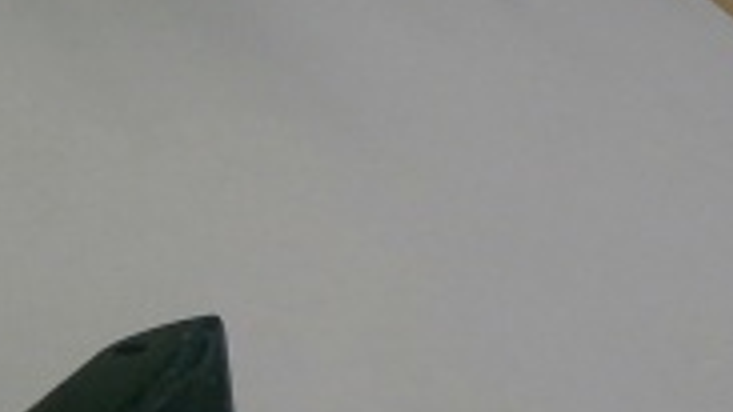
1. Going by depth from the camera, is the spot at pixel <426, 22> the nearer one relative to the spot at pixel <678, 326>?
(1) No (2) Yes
1
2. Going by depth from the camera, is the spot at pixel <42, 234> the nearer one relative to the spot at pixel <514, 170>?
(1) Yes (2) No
1
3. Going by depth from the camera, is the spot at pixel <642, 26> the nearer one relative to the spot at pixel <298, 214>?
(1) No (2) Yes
1
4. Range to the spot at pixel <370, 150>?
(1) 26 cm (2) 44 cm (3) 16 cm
1
